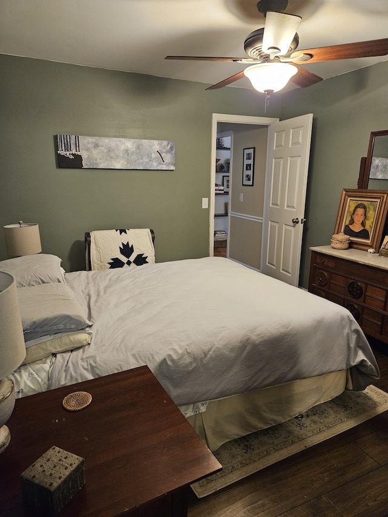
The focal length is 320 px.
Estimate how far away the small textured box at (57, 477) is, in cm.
75.1
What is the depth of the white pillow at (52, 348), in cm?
150.9
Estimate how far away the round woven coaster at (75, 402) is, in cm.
109.4
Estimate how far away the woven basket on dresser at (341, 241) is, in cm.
316.0
